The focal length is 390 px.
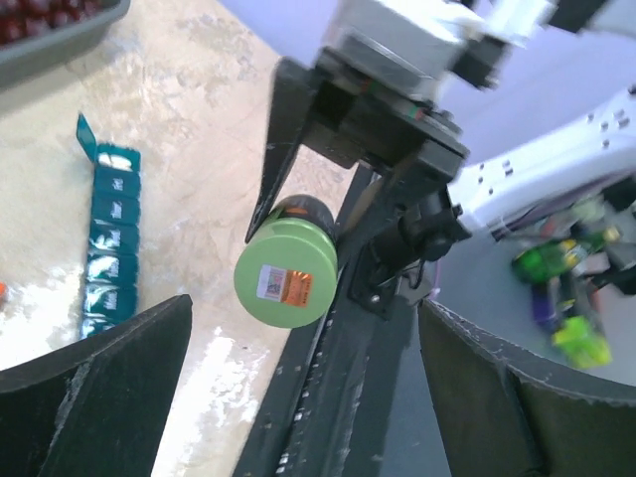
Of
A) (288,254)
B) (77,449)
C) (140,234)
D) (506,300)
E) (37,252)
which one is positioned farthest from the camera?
(506,300)

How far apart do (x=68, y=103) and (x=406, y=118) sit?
374 millimetres

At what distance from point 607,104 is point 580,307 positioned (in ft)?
1.688

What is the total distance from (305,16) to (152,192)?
1.395ft

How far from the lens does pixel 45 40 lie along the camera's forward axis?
33.5 cm

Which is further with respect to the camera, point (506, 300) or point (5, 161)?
point (506, 300)

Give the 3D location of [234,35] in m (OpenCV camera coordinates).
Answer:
(-0.141, -0.323, 0.601)

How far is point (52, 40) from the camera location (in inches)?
13.34

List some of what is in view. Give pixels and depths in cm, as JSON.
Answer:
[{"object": "worktop", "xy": [219, 179], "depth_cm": 46.2}, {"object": "end lid", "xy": [87, 137], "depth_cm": 34.0}, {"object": "table", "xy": [209, 129], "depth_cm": 48.6}, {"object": "containers", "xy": [286, 273], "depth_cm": 18.6}]

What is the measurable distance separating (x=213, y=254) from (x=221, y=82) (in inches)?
10.49

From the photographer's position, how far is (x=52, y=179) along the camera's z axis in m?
0.349

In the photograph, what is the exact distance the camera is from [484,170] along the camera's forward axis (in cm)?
42.7

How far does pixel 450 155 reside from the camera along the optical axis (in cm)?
18.5

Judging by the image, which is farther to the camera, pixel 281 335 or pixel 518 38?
pixel 281 335

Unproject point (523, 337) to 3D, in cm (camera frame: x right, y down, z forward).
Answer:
(35.9, 17.3, 69.4)

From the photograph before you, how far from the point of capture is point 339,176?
1.969ft

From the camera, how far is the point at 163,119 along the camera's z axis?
451mm

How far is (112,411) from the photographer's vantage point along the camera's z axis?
0.301ft
